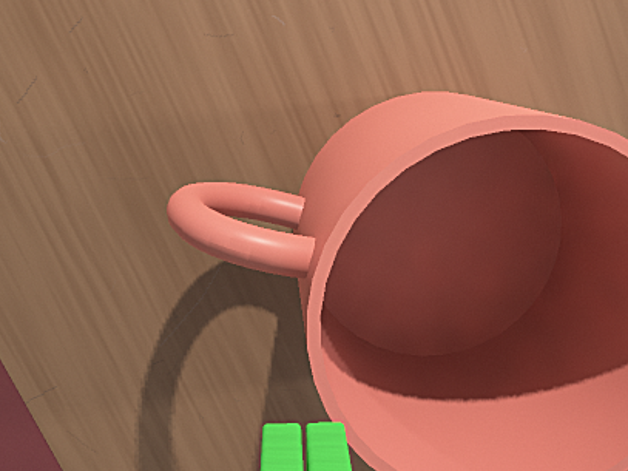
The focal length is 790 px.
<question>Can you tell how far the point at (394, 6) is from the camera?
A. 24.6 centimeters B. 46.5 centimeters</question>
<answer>A. 24.6 centimeters</answer>
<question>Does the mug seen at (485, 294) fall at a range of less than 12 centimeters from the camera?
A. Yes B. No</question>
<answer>B. No</answer>
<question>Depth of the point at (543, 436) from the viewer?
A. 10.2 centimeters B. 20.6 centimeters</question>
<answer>B. 20.6 centimeters</answer>
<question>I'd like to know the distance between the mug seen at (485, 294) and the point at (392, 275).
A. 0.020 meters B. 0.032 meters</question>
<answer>B. 0.032 meters</answer>
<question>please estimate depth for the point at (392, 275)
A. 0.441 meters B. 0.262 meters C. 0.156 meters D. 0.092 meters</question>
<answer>B. 0.262 meters</answer>
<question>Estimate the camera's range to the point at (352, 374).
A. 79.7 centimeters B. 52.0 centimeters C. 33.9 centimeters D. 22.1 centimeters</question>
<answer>D. 22.1 centimeters</answer>
